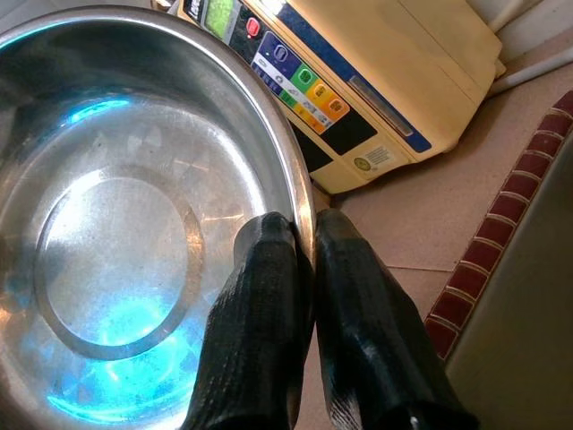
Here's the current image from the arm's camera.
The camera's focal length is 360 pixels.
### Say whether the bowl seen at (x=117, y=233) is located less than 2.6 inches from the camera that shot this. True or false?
False.

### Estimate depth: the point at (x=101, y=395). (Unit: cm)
12.6 centimeters.

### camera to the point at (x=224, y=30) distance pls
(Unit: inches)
13.5 inches.

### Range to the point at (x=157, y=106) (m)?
0.135 meters.

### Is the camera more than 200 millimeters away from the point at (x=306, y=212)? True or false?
False.

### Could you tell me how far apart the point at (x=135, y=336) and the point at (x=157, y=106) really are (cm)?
8.6 centimeters.

